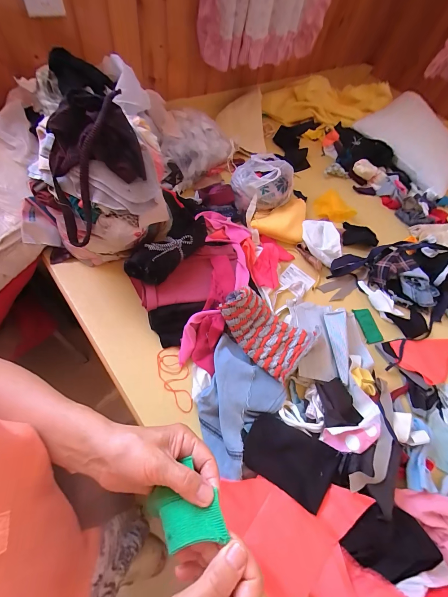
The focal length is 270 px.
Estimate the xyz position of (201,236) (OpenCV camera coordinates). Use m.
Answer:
(-0.057, -0.158, 0.682)

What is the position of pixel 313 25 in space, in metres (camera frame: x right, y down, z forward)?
(0.345, -1.057, 1.031)

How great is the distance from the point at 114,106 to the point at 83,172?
5.82 inches

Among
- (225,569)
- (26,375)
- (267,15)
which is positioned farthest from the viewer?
(267,15)

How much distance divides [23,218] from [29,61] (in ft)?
1.75

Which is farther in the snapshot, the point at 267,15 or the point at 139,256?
the point at 267,15

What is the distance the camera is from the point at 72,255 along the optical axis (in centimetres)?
71.0

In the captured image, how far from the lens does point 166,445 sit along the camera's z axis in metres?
0.25

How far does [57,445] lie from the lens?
252 mm

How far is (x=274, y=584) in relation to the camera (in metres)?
0.44

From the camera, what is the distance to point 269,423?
1.840 ft

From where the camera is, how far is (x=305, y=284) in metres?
0.79

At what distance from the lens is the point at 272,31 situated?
0.94 meters

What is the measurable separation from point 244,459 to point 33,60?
1.21 m

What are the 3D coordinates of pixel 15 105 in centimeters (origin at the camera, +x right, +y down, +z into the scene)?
(-58.0, -53.7, 74.0)

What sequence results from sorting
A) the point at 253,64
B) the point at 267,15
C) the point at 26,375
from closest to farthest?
the point at 26,375
the point at 267,15
the point at 253,64

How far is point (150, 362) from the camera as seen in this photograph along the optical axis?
34.29 inches

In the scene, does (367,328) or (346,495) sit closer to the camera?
(346,495)

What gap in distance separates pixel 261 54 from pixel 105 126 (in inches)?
37.21

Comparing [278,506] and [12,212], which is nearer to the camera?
[278,506]

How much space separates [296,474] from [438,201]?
3.761 feet

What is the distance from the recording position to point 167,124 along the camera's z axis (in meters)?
0.99

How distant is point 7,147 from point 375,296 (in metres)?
1.09
